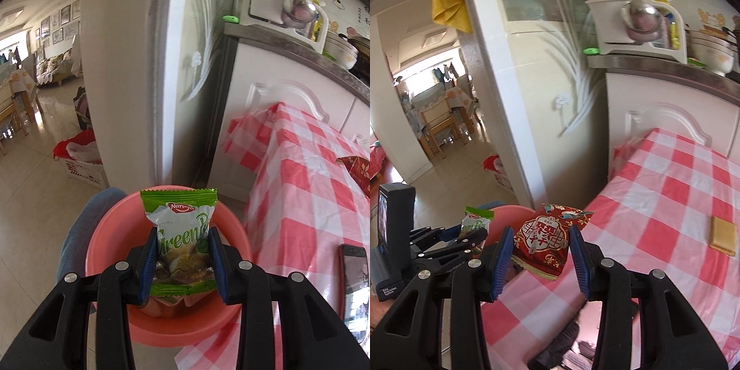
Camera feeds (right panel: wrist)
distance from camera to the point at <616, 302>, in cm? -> I'd estimate 5.1 centimetres.
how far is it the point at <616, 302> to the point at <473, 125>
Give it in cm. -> ~283.8 centimetres
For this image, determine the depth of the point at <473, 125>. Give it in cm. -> It's about 238.4 centimetres away.
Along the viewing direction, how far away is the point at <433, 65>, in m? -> Around 3.122 metres.
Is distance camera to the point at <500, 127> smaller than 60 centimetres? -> yes
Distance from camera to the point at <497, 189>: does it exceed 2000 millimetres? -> no
